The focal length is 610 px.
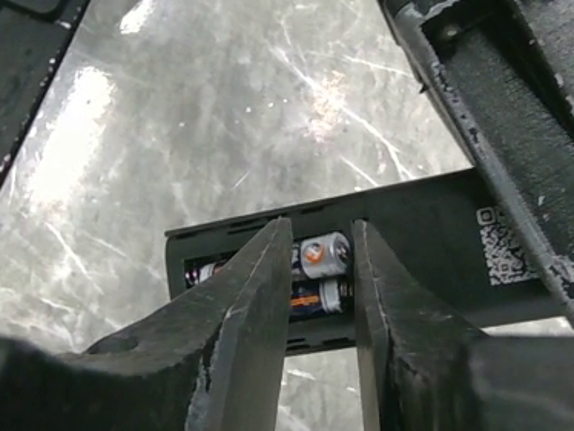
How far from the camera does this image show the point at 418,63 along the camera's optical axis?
5.00 inches

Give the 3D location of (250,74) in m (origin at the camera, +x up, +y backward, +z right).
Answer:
(0.095, -0.402, -0.024)

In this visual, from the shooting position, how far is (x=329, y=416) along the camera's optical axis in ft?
1.266

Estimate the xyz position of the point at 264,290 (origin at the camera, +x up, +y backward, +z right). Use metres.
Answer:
(-0.014, -0.116, -0.004)

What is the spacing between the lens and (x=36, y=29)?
1.230 ft

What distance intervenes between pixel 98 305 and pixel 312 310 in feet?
0.783

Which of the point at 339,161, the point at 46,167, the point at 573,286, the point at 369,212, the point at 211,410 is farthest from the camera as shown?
the point at 339,161

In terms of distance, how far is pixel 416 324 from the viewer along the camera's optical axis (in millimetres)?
85

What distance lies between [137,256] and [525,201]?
0.282 metres

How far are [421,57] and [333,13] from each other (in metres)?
0.314

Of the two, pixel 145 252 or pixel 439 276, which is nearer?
pixel 439 276

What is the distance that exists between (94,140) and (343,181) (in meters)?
0.159

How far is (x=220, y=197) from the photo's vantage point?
388 mm

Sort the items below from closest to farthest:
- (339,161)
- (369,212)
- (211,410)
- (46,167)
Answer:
(211,410) < (369,212) < (46,167) < (339,161)

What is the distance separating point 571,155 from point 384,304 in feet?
0.217

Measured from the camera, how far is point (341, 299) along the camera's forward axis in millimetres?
156

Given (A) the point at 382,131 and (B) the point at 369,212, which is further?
(A) the point at 382,131

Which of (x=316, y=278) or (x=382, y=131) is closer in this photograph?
(x=316, y=278)

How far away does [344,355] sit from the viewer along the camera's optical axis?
1.288ft

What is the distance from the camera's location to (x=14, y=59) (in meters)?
0.370

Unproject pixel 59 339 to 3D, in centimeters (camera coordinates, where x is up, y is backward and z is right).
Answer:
(-6.9, -36.0, -12.8)

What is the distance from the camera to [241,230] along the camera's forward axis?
167 mm

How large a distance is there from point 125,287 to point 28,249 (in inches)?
2.29
